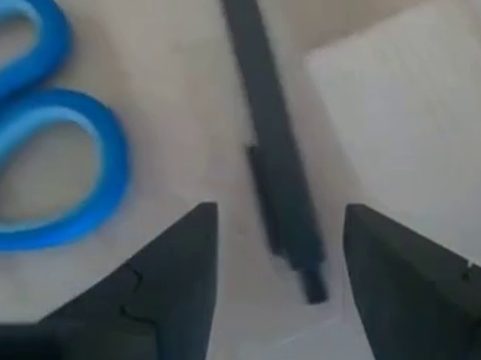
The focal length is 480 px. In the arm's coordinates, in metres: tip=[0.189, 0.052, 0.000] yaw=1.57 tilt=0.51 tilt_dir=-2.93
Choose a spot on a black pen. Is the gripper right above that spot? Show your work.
Black pen: at (252, 73)
Spot straight below the gripper: (296, 225)
Gap right in the image ≈ -0.013 m
Gap up in the image ≈ 0.044 m
Image right, in the arm's axes = (cos(yaw), sin(yaw)) = (cos(1.57), sin(1.57)) = (0.001, 1.000)
Image up, in the arm's axes = (-sin(yaw), cos(yaw)) = (-1.000, 0.001)
Move = gap right × image right + gap up × image up = -0.013 × (0.001, 1.000) + 0.044 × (-1.000, 0.001) = (-0.044, -0.013) m
Target = tip + move = (0.189, 0.052) + (-0.044, -0.013) = (0.145, 0.039) m
Distance to move = √((-0.044)² + (-0.013)²) = 0.046 m
Lined up (within 0.02 m)? 0.046 ≥ 0.02, so no
